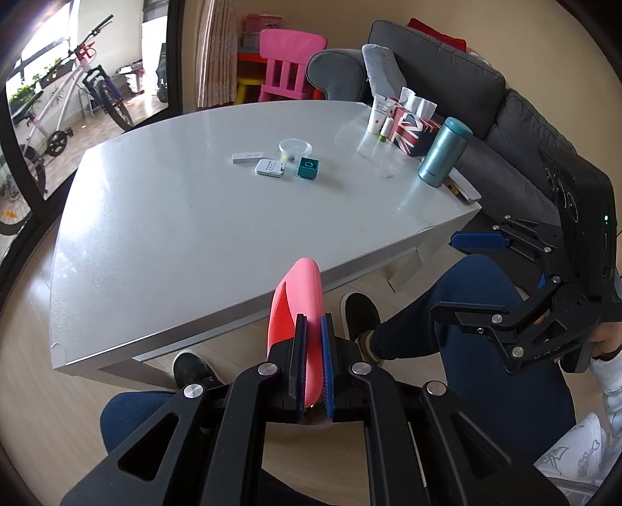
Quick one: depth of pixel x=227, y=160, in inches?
approximately 15.0 in
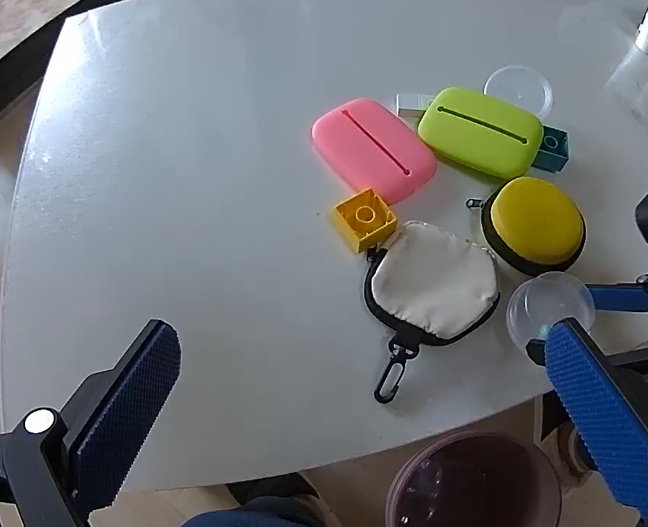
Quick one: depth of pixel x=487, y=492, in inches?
approximately 23.3 in
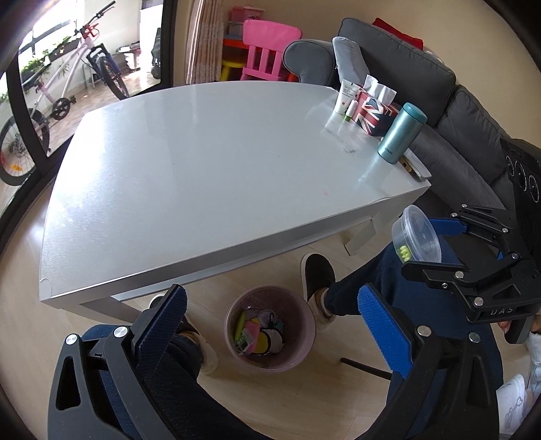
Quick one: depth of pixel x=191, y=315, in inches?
approximately 23.2 in
